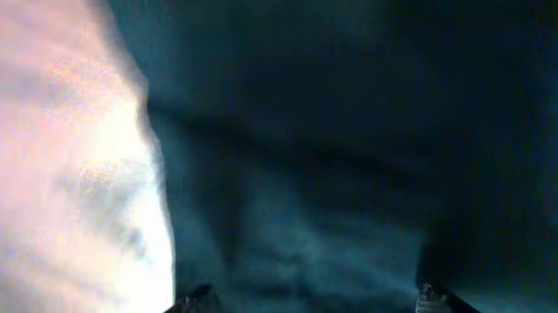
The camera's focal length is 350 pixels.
Query: What's the forward offset of the dark fabric @ (392, 125) from the fingertips along the tool axis (cm)?
Result: 2.4 centimetres
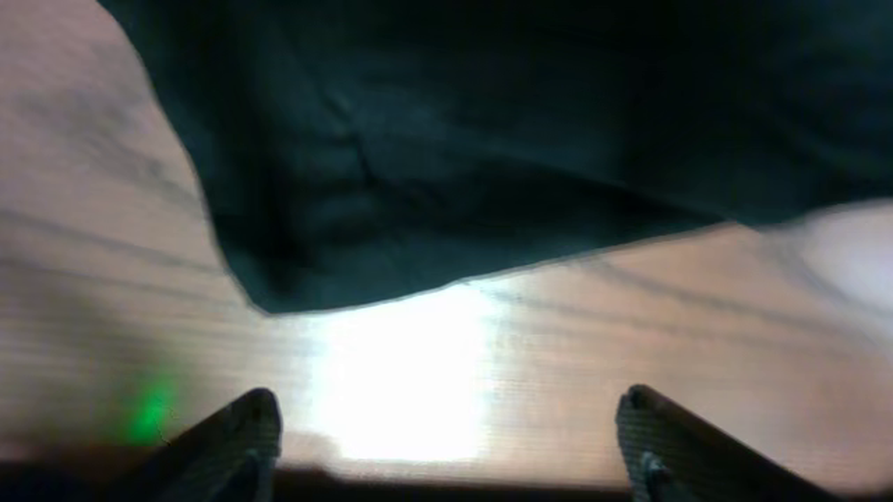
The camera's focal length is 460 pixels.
Query: What's the forward offset of the black fabric @ (436, 141) from the fingertips along the tool axis (cm)?
Result: 5.2 centimetres
